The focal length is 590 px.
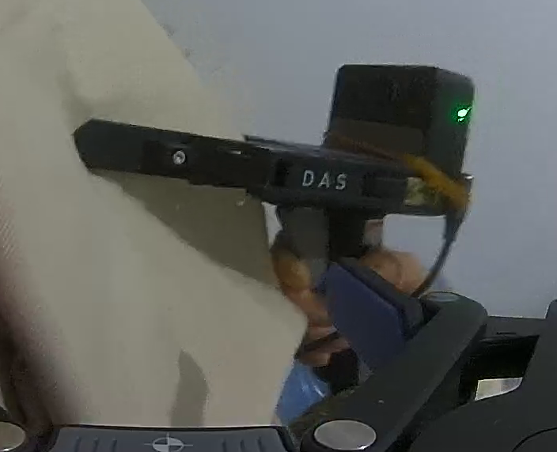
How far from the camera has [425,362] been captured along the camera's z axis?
86 millimetres

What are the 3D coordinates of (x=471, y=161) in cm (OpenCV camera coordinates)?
(41.7, -12.4, 121.9)

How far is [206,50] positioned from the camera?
1.087 m

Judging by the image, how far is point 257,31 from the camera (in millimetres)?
1078

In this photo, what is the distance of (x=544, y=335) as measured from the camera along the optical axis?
0.301 feet

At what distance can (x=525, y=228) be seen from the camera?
130.6 centimetres

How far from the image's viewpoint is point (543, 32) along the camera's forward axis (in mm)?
1112

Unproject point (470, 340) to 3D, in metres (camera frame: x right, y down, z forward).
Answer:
(0.031, 0.019, 0.091)

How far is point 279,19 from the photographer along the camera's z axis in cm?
107.1

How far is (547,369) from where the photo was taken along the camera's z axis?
0.265 feet

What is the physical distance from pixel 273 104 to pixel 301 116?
62mm

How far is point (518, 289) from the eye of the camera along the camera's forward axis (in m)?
1.380

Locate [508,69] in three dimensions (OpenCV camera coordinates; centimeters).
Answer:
(49.0, -30.4, 114.1)

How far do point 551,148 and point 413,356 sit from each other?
1294 millimetres
